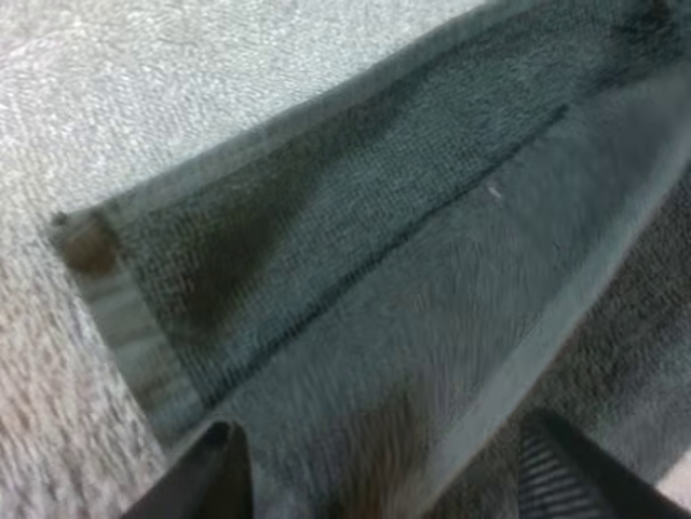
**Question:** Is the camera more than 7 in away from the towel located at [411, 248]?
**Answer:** No

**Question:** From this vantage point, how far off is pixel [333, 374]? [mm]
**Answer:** Approx. 118 mm

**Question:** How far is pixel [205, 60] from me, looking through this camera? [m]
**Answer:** Approx. 0.17 m

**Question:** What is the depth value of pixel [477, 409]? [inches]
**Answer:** Approx. 5 in

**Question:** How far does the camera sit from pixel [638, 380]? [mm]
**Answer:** Approx. 137 mm

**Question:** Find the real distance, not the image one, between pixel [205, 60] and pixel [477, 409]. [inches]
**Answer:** Approx. 4 in

